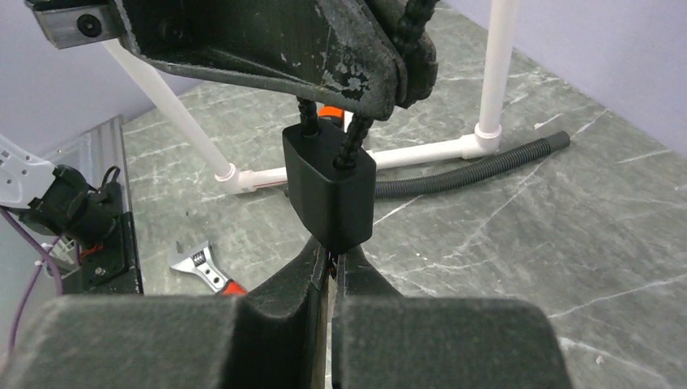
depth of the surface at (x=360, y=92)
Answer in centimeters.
approx. 7.5 centimeters
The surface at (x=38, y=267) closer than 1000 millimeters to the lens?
yep
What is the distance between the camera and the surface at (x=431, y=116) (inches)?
approx. 22.0 inches
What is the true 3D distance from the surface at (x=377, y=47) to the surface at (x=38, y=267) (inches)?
approx. 28.8 inches
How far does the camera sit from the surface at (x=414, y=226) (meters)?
approx. 0.465 meters
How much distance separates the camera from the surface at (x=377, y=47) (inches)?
approx. 2.7 inches
